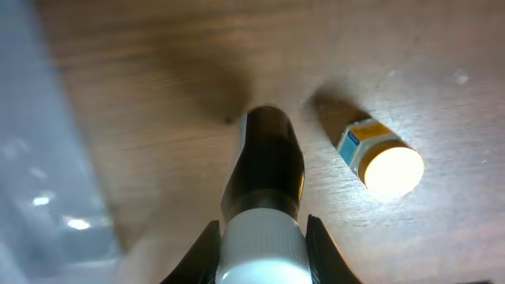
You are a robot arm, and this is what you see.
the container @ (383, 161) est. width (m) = 0.04
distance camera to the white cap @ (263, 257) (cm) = 7
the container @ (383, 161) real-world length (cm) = 6
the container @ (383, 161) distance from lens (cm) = 16
